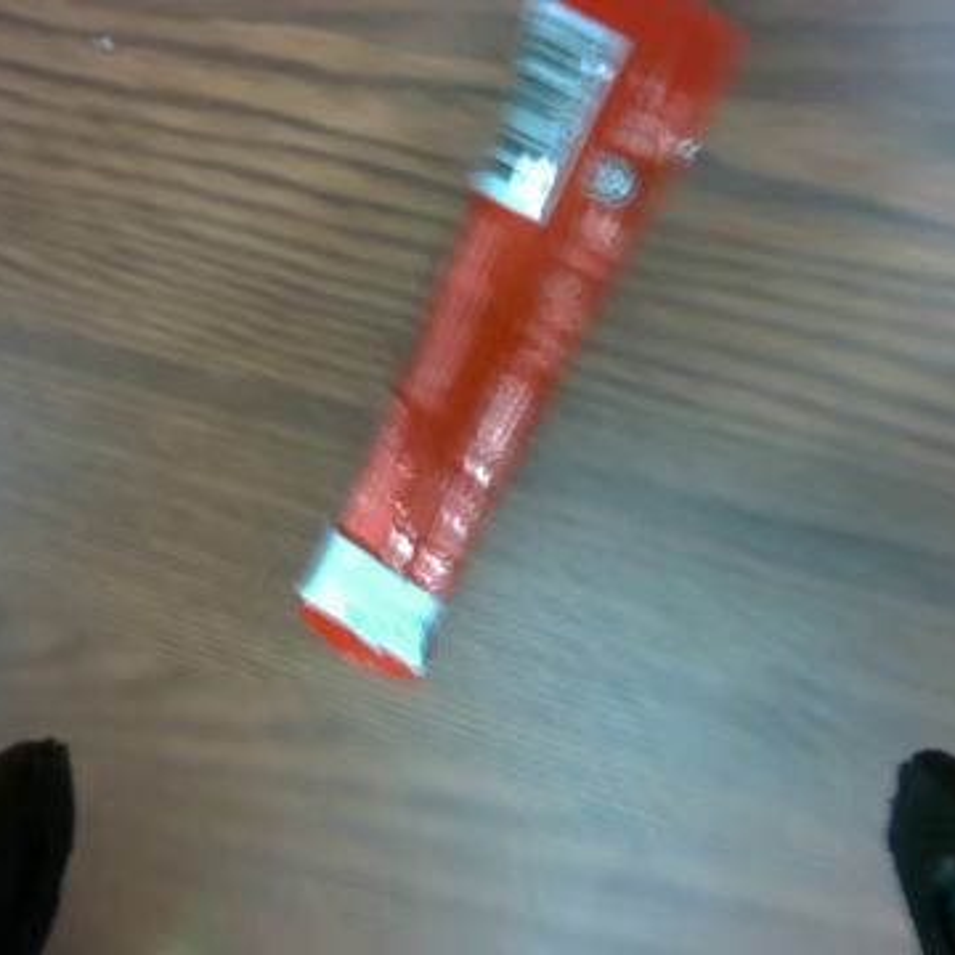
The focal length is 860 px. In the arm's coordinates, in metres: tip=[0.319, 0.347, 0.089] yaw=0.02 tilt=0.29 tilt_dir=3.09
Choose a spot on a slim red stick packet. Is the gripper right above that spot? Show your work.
Slim red stick packet: at (622, 64)
Going straight down, the gripper lands at: (618, 473)
Gap right in the picture ≈ -0.002 m
Gap up in the picture ≈ 0.075 m
Picture right, in the arm's axes = (cos(yaw), sin(yaw)) = (cos(0.02), sin(0.02)) = (1.000, 0.020)
Picture up, in the arm's axes = (-sin(yaw), cos(yaw)) = (-0.020, 1.000)
Move = gap right × picture right + gap up × picture up = -0.002 × (1.000, 0.020) + 0.075 × (-0.020, 1.000) = (-0.004, 0.075) m
Goal = tip + move = (0.319, 0.347) + (-0.004, 0.075) = (0.315, 0.422) m
Distance to move = √((-0.004)² + 0.075²) = 0.075 m
Lined up (within 0.02 m)? 0.075 ≥ 0.02, so no
